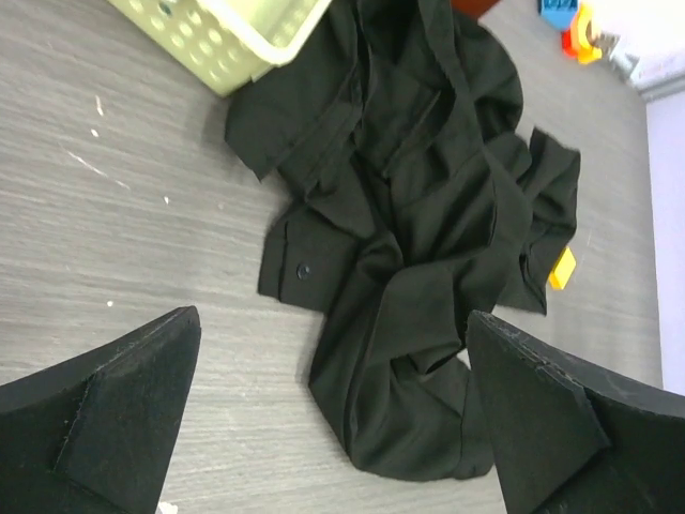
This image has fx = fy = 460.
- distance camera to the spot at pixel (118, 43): 11.2in
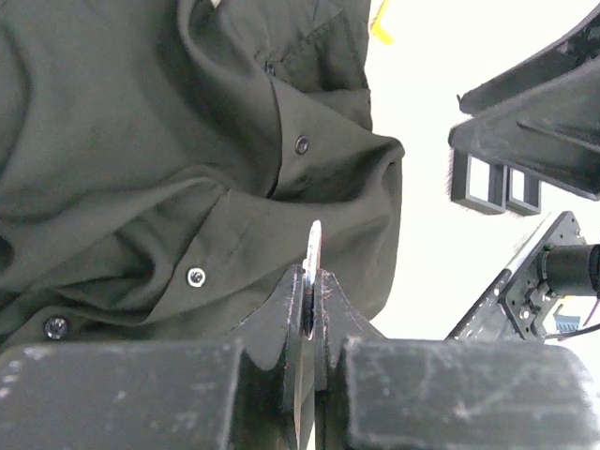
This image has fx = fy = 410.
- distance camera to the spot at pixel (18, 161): 9.2in
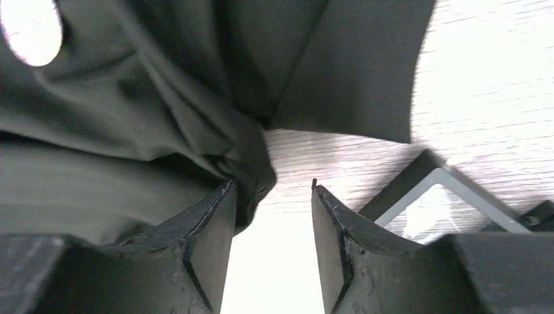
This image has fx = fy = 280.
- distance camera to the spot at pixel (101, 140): 6.5in
